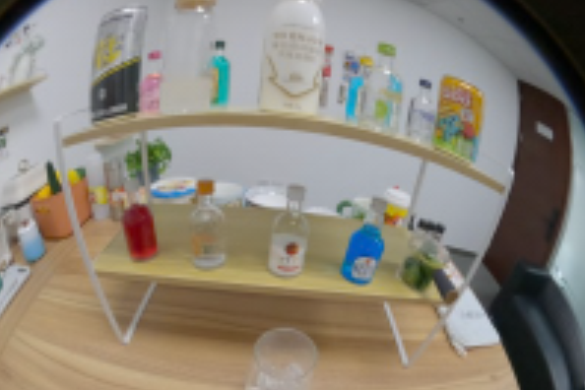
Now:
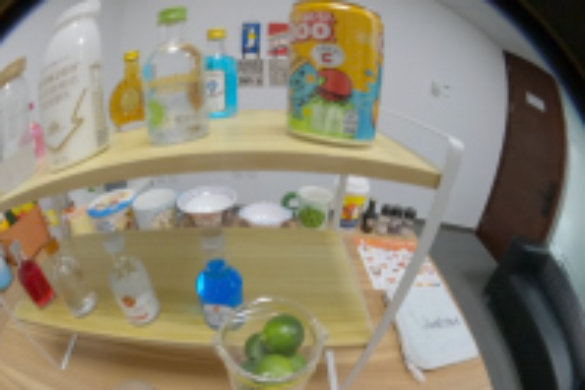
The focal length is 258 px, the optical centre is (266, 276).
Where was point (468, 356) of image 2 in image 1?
[493, 341]
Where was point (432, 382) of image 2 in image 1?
[471, 358]
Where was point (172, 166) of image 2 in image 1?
[400, 147]
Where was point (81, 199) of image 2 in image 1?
hidden
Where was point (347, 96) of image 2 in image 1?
[471, 137]
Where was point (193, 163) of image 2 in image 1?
[411, 149]
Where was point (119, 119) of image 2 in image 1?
hidden
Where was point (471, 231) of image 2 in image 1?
[476, 256]
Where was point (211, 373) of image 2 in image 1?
hidden
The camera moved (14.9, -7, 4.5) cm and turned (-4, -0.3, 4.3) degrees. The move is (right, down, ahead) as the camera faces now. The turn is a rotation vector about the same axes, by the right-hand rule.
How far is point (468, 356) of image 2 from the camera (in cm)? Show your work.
Same point in image 1: (493, 341)
Lens distortion: too large to triangulate
Depth by eye ~ 35.6 cm
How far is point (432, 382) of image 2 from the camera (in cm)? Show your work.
Same point in image 1: (471, 358)
Lens distortion: too large to triangulate
Depth by eye ~ 34.4 cm
